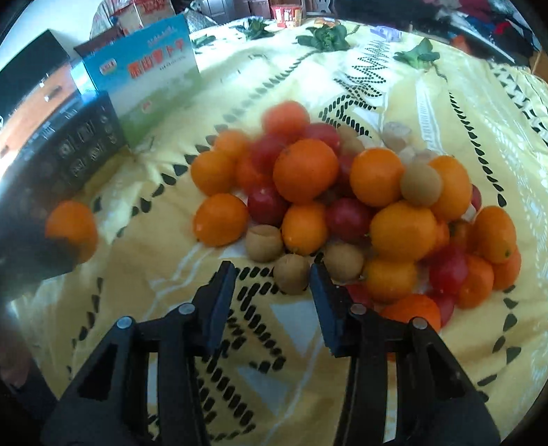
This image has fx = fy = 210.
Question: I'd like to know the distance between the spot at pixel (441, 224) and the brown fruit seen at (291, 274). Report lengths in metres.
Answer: 0.10

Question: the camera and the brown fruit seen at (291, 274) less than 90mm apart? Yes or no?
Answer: no

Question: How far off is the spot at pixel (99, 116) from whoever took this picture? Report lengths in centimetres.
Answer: 14

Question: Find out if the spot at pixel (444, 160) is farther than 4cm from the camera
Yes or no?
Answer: yes

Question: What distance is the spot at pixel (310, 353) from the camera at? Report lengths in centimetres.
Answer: 10

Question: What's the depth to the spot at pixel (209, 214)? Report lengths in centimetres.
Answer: 13

